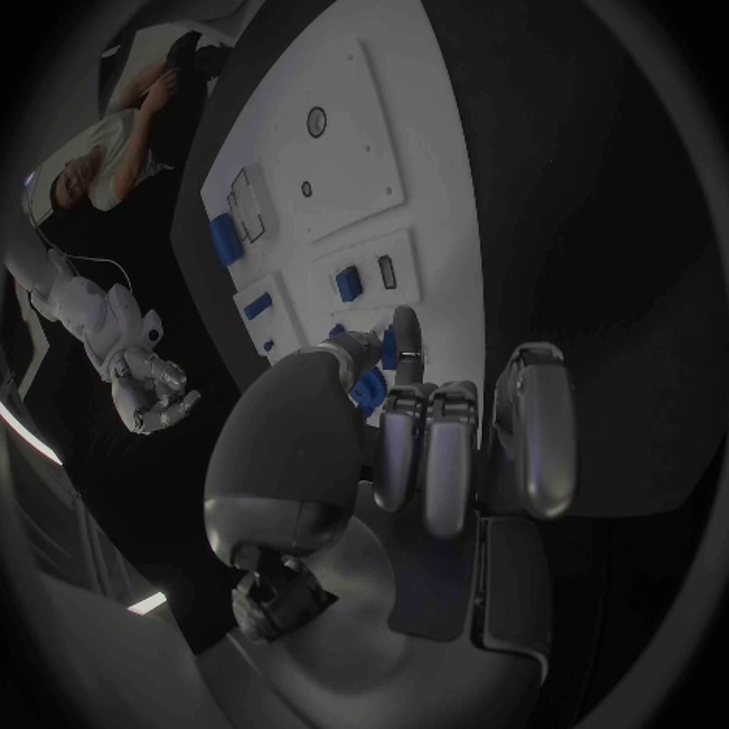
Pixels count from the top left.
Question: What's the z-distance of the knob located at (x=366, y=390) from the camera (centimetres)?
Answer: 25.2 centimetres.

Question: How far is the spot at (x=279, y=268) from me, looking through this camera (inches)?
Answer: 10.0 inches.

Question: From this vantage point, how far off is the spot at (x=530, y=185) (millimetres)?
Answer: 93 millimetres.

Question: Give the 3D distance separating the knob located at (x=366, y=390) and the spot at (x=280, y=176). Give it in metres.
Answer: 0.217 metres.

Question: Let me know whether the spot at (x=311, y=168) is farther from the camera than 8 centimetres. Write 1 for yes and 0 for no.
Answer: 1

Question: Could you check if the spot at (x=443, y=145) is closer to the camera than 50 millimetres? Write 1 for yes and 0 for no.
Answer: 0

